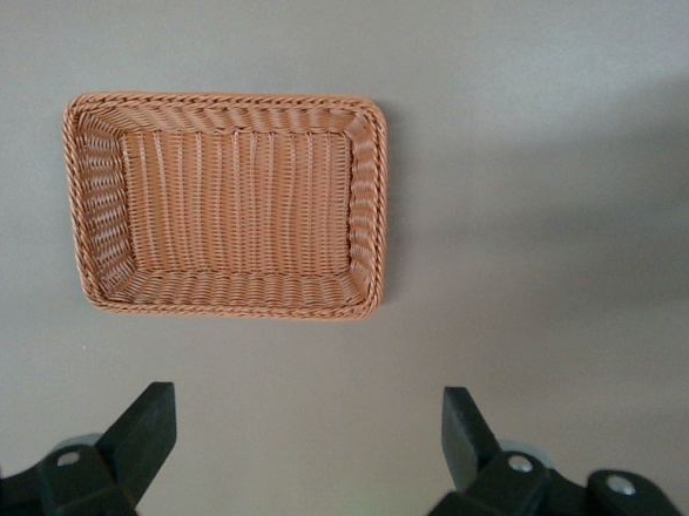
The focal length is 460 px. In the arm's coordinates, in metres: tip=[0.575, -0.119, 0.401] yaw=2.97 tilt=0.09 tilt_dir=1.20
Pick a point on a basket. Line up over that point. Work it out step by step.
Basket: at (221, 204)
Going straight down, the gripper lands at: (335, 231)
Gap right in the picture ≈ -0.139 m
Gap up in the picture ≈ 0.036 m
Picture right, in the arm's axes = (cos(yaw), sin(yaw)) = (cos(2.97), sin(2.97)) = (-0.985, 0.171)
Picture up, in the arm's axes = (-sin(yaw), cos(yaw)) = (-0.171, -0.985)
Move = gap right × picture right + gap up × picture up = -0.139 × (-0.985, 0.171) + 0.036 × (-0.171, -0.985) = (0.131, -0.059) m
New position = tip + move = (0.575, -0.119) + (0.131, -0.059) = (0.706, -0.178) m
Length of the move = √(0.131² + (-0.059)²) = 0.144 m
Already lined up (within 0.02 m)? 0.144 ≥ 0.02, so no
